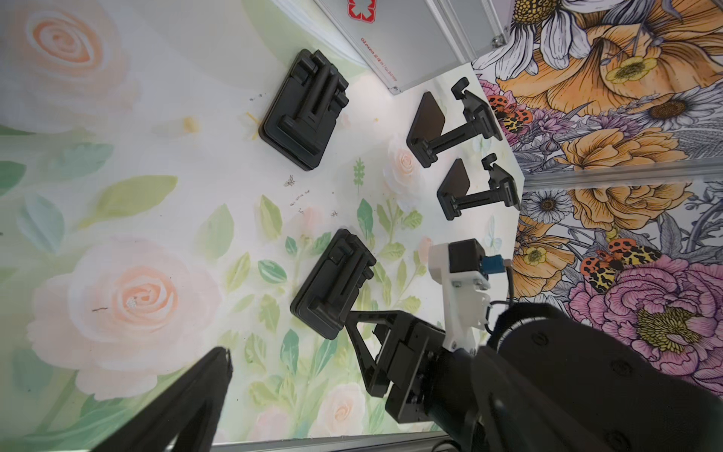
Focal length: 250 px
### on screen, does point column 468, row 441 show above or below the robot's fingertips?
In the picture, point column 468, row 441 is below the robot's fingertips.

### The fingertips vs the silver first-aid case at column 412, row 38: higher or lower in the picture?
In the picture, the fingertips appear lower than the silver first-aid case at column 412, row 38.

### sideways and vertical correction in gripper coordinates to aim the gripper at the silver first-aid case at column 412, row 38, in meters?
To center the silver first-aid case at column 412, row 38 on the tool axis, the gripper moves 0.072 meters to the right and 0.132 meters up.

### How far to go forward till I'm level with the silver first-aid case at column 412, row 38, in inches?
About 11.9 inches along the axis.

